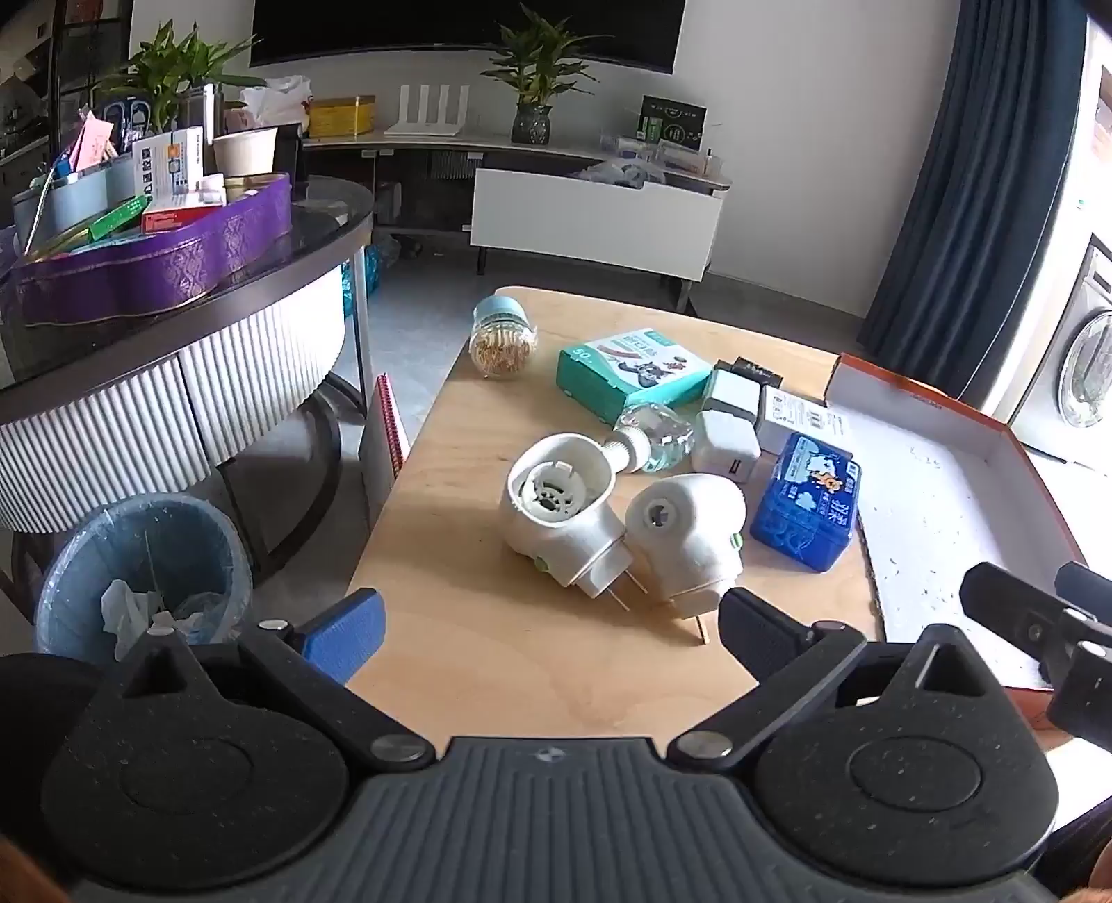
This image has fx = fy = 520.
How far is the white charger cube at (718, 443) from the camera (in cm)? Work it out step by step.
Physical span ≈ 4.5 cm
Edge pixels: (692, 436), (760, 456)
Span in pixels = √((760 - 692)² + (456 - 436)²) = 71 px
Depth = focal length × physical span / span in pixels = 520 × 4.5 / 71 = 33.0 cm
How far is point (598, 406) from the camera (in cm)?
35.5
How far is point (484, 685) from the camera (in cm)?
20.6
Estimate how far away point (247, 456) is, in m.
0.798
